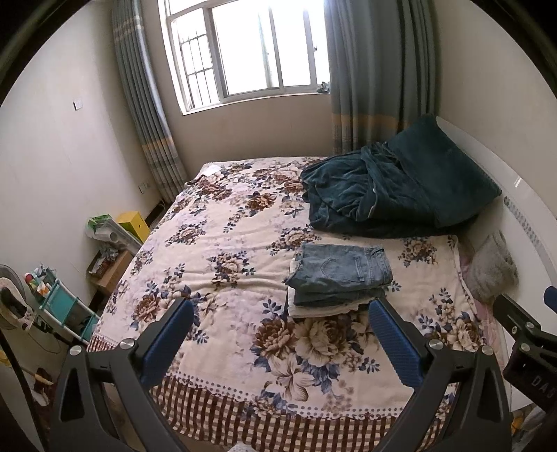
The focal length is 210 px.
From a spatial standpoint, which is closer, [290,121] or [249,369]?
[249,369]

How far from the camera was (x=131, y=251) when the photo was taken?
1482 millimetres

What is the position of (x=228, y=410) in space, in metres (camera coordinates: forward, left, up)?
(0.454, 0.149, -0.507)

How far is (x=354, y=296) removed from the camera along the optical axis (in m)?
0.590

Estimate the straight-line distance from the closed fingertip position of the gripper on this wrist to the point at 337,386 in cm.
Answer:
56.3

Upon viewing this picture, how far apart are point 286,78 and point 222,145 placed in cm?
83.6

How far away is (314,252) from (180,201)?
1.082 m

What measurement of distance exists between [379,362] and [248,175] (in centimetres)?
131.5

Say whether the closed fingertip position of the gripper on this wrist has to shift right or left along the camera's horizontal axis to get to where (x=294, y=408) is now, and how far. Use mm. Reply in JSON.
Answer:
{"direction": "right", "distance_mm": 43}

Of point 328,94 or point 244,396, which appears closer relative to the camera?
point 244,396

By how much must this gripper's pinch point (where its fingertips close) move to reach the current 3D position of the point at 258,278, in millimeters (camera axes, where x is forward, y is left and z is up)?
(675, 80, -127)

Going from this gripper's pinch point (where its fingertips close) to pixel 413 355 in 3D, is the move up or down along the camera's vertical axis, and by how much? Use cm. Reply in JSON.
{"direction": "down", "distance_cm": 2.0}

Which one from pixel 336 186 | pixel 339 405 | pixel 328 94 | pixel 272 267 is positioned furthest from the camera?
pixel 328 94

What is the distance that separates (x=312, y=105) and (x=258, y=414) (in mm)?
1820

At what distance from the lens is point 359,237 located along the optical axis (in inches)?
35.64

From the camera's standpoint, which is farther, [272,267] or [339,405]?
[272,267]

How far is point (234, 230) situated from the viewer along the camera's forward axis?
3.397ft

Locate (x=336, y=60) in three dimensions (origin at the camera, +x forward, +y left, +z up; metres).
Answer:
(1.066, -0.398, 1.223)

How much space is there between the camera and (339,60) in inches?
41.54

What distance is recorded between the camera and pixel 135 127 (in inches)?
63.38

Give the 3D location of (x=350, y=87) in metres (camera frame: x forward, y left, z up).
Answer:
(1.194, -0.510, 1.070)

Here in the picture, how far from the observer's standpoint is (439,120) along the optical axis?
1062mm

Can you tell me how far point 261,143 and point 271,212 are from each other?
91.7cm

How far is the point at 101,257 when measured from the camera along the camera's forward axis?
131.0 centimetres

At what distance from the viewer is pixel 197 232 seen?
106.3 centimetres

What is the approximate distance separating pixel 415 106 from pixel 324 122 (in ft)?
2.467

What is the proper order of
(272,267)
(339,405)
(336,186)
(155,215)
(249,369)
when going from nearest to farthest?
(339,405) → (249,369) → (272,267) → (336,186) → (155,215)
